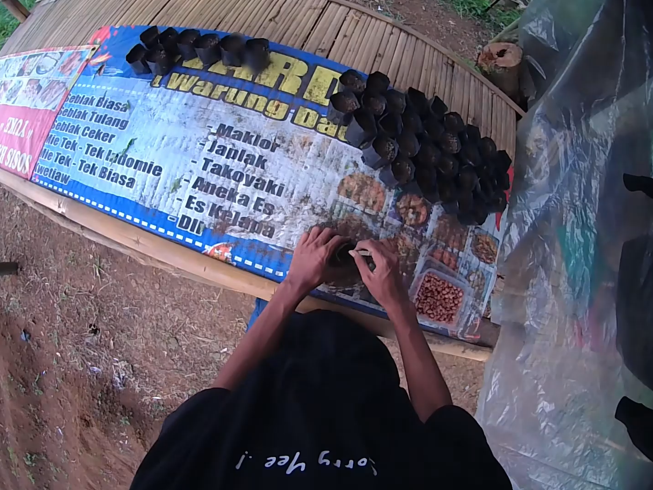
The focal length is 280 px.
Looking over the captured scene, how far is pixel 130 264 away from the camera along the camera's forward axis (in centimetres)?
121.5

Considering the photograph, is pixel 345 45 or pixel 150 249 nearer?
pixel 150 249

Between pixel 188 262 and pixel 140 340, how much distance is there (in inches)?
41.76

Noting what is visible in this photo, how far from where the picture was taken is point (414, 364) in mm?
440

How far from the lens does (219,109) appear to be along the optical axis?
0.56 m

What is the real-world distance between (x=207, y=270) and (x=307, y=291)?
0.730 ft

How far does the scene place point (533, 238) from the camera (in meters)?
0.88

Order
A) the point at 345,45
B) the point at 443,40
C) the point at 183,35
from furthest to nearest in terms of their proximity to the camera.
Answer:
1. the point at 443,40
2. the point at 345,45
3. the point at 183,35

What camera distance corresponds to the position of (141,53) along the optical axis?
466 mm

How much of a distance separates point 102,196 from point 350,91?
0.63m

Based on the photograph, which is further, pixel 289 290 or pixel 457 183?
pixel 457 183

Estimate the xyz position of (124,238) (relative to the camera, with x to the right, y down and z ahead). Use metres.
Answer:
(-0.456, -0.018, 0.517)

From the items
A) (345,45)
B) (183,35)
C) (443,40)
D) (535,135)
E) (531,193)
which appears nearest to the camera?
(183,35)

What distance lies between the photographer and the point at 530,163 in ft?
2.53

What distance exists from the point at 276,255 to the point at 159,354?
45.88 inches

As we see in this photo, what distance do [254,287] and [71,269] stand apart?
1.43 m

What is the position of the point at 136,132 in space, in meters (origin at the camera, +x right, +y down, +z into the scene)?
(-0.447, -0.277, 0.523)

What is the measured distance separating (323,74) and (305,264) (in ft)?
1.57

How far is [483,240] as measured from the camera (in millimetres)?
707

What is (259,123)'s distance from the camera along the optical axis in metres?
0.58

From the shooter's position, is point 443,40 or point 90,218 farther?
point 443,40

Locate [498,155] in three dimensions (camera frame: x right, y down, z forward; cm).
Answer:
(48.3, -24.9, 65.1)

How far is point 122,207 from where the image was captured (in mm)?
516
